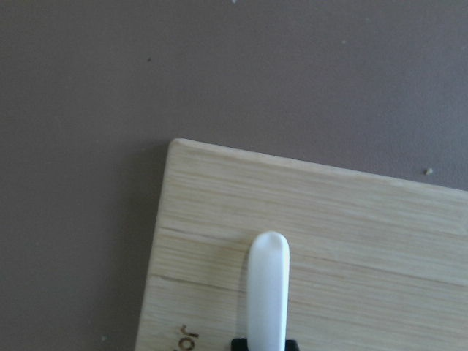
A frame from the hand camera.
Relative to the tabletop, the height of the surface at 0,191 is 0.0 centimeters.
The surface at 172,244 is 1.8 centimeters above the tabletop.
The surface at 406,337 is 1.8 centimeters above the tabletop.
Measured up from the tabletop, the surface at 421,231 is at 1.7 centimeters.
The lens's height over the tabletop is 16.9 centimeters.
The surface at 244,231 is 1.8 centimeters above the tabletop.
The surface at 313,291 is 1.8 centimeters above the tabletop.
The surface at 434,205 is 1.7 centimeters above the tabletop.
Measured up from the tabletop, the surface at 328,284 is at 1.8 centimeters.
